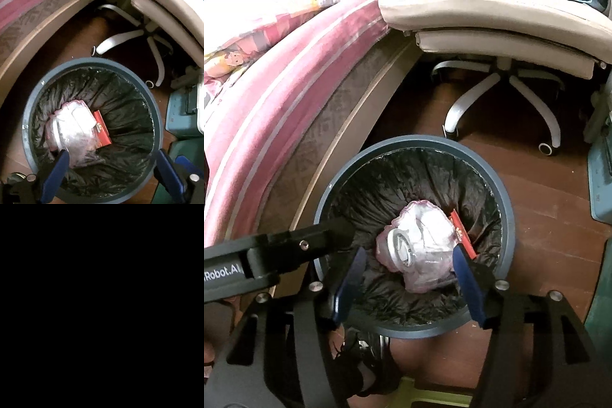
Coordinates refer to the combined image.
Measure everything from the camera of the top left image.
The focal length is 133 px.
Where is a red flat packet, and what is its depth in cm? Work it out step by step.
Location: (102, 127)
Edge pixels: (94, 111), (105, 145)
Span in the image = sqrt((105 - 94)**2 + (145 - 111)**2) = 36 px
True span ~ 11.7 cm
Depth = focal length * true span / span in the image = 133 * 11.7 / 36 = 43.2 cm
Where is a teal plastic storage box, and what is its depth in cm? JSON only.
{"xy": [184, 113], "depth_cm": 61.3}
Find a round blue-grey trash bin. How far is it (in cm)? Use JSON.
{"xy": [157, 113], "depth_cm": 27.9}
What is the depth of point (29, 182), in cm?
6.3
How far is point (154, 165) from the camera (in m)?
0.253
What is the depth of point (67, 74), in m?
0.217
